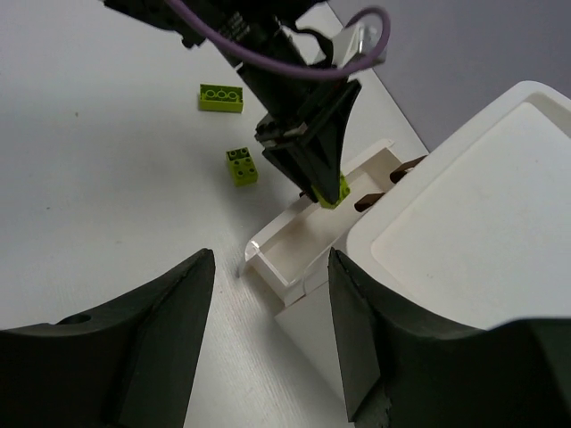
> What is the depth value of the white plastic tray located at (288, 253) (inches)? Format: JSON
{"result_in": 18.3}
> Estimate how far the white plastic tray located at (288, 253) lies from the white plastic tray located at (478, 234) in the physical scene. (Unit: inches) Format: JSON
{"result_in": 10.4}
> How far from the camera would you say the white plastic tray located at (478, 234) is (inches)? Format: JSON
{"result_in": 9.4}
